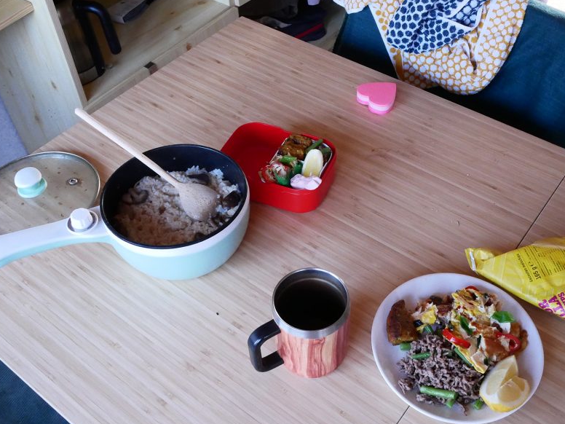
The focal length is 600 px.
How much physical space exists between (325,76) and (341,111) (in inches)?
4.7

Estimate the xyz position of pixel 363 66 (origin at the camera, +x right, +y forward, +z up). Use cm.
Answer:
(17, 128, 31)

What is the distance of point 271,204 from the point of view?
102 cm

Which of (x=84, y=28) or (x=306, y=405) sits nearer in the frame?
(x=306, y=405)

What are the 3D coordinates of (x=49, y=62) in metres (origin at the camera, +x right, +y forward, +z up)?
(-0.63, 1.65, 0.40)

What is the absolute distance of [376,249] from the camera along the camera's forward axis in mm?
958

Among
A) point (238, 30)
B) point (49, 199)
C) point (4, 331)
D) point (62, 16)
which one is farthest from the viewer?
point (62, 16)

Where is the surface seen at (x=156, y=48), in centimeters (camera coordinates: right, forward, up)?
(-38, 182, 49)

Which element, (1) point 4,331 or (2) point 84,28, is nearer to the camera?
(1) point 4,331

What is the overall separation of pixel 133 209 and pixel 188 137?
0.25 m

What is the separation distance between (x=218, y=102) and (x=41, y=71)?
765 millimetres

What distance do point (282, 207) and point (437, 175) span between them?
0.95ft

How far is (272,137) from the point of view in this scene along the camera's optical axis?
111cm

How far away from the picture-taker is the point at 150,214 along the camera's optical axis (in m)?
0.93

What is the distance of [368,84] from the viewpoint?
46.9 inches

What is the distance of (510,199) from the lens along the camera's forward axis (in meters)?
1.01

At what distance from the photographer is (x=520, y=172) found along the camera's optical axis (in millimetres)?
1059

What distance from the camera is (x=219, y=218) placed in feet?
3.06

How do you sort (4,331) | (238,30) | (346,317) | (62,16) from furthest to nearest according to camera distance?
(62,16)
(238,30)
(4,331)
(346,317)

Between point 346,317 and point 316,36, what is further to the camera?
point 316,36

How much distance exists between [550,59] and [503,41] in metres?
0.10

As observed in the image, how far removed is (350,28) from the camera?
145 cm

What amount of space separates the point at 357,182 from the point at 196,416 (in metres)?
0.48
